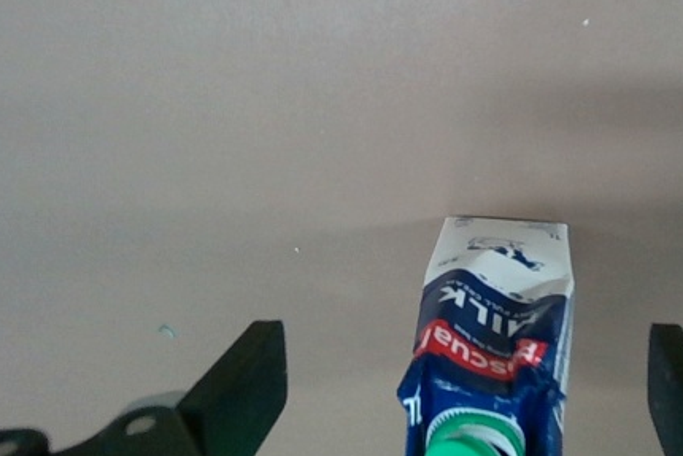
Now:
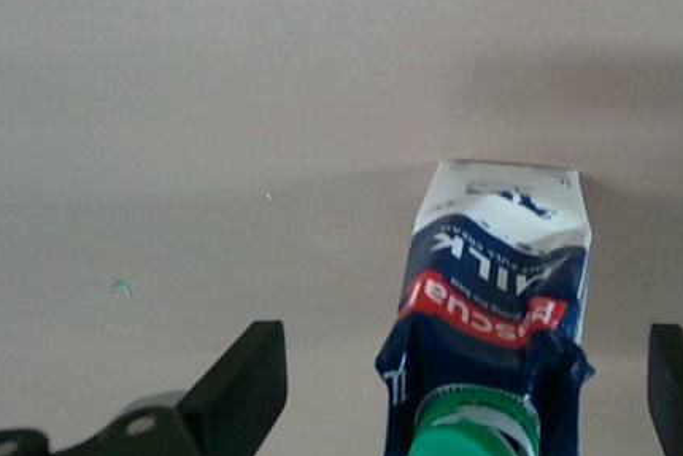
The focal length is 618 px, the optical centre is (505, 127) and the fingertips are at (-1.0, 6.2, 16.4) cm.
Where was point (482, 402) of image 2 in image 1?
[479, 422]
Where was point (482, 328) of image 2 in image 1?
[479, 364]
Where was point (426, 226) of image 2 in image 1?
[434, 279]
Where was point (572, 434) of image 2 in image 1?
[550, 448]
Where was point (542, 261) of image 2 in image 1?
[530, 308]
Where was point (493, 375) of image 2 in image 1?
[488, 402]
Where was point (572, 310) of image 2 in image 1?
[551, 349]
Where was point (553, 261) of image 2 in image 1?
[539, 308]
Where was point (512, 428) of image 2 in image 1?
[502, 442]
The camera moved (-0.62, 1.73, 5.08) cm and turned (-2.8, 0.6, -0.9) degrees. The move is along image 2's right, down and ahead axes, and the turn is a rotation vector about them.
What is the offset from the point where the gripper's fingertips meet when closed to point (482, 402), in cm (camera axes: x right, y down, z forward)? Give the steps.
Match in image 1: (479, 422)
Lens distortion: small
Without the rotation = (479, 422) rotated by (2.8, -0.6, 0.9) degrees = (469, 385)
Disparity in y = 385 - 402 = -17 px
Pixels from centre = 385 - 127 = 258 px
Depth = (focal length * move down - pixels from centre * move ahead) / disparity = (618 * 1.73 - 258 * 5.08) / (-17) = (1069.14 - 1310.64) / (-17) = -241.5 / (-17) = 14.2 cm
Right of the camera = (x - centre x) * depth / focal length = (482 - 505) * 14.2 / 618 = -0.5 cm
Down from the camera = (y - centre y) * depth / focal length = (402 - 127) * 14.2 / 618 = 6.3 cm
From the fingertips = (right, down, depth) - fingertips = (-0.5, 6.3, 14.2) - (-1.0, 6.2, 16.4) = (0.5, 0.1, -2.2) cm
Between the fingers? yes
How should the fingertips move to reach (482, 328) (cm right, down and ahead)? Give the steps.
Match in image 1: (479, 364)
Lens distortion: small
Without the rotation = (479, 364) rotated by (2.8, -0.6, 0.9) degrees = (470, 330)
Disparity in x = 470 - 482 = -12 px
Pixels from centre = 470 - 505 = -35 px
Depth = (focal length * move right - pixels from centre * move ahead) / disparity = (618 * (-0.62) - (-35) * 5.08) / (-12) = (-383.16 - (-177.8)) / (-12) = -205.36 / (-12) = 17.1 cm
Right of the camera = (x - centre x) * depth / focal length = (482 - 505) * 17.1 / 618 = -0.6 cm
Down from the camera = (y - centre y) * depth / focal length = (328 - 127) * 17.1 / 618 = 5.6 cm
From the fingertips = (right, down, depth) - fingertips = (-0.6, 5.6, 17.1) - (-1.0, 6.2, 16.4) = (0.4, -0.6, 0.7) cm
Between the fingers? maybe
